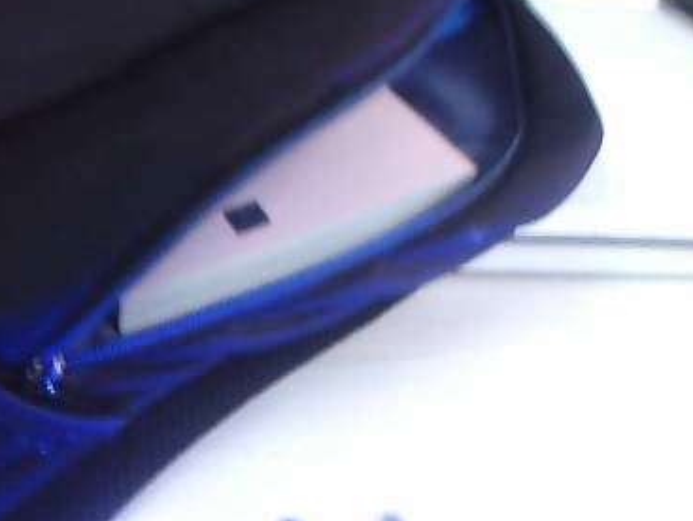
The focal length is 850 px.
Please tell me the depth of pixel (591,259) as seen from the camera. Roughly 0.470 m
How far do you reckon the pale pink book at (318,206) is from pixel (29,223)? Roughly 0.120 m
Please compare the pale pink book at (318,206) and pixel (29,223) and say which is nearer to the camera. Pixel (29,223)
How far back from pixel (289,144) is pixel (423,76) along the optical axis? Roughly 0.164 m
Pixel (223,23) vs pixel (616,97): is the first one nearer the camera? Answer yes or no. Yes
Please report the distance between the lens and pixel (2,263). Roughly 0.263 m
